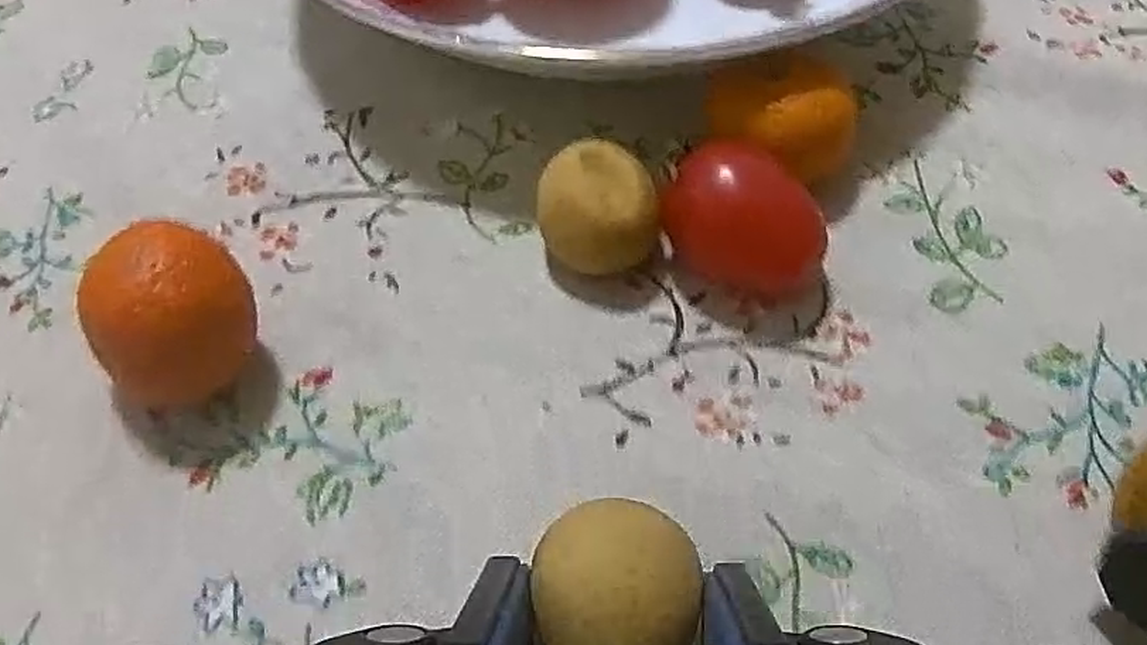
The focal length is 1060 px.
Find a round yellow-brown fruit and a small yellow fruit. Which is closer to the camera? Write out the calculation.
Round yellow-brown fruit: pixel (617, 593), depth ≈ 14.5 cm
Small yellow fruit: pixel (596, 207), depth ≈ 20.3 cm
Compare the depths: 14.5 < 20.3
Closer: round yellow-brown fruit
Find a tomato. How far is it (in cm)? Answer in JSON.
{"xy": [744, 218], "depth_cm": 20.1}
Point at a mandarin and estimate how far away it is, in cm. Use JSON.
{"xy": [787, 112], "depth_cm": 21.4}
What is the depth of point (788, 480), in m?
0.191
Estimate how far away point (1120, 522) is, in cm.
16.9
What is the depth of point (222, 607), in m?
0.175
